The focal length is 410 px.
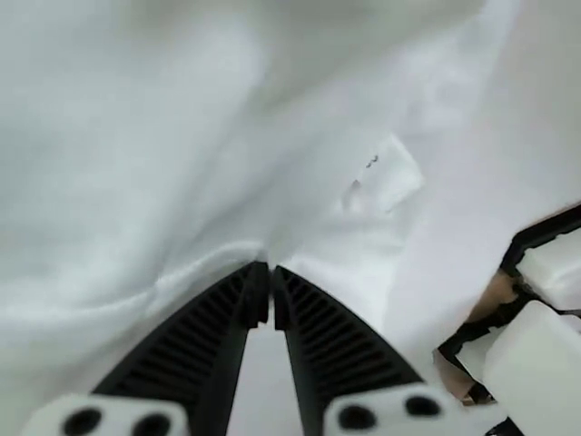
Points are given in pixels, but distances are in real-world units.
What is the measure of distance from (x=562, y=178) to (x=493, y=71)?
6.3 cm

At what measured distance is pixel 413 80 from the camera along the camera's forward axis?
11.7 centimetres

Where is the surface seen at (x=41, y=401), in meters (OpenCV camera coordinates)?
(-0.083, 0.061, 0.136)

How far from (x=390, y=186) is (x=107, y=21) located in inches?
3.58

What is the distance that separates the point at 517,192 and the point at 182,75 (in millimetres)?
126

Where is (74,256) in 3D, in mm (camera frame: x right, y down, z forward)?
(-61, 11, 117)

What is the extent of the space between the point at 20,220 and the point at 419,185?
117 millimetres

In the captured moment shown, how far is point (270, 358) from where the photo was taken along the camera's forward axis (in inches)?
6.29

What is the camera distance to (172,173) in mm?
110

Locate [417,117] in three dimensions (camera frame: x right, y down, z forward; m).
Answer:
(0.038, -0.030, 0.124)

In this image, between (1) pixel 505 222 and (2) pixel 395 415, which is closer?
(2) pixel 395 415

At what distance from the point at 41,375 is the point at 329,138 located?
116 millimetres

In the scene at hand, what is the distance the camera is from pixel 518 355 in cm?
16.1

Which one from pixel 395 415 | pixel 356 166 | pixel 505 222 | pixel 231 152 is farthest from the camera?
pixel 505 222

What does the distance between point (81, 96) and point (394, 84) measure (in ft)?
0.27

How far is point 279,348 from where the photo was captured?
0.16 metres

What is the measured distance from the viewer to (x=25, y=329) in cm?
11.7

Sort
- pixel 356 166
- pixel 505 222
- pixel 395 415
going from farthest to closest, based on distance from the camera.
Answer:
1. pixel 505 222
2. pixel 356 166
3. pixel 395 415

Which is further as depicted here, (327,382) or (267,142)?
(267,142)

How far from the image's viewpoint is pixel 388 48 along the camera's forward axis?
109mm

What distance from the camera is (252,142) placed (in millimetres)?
113

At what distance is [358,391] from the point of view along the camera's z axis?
3.53 inches
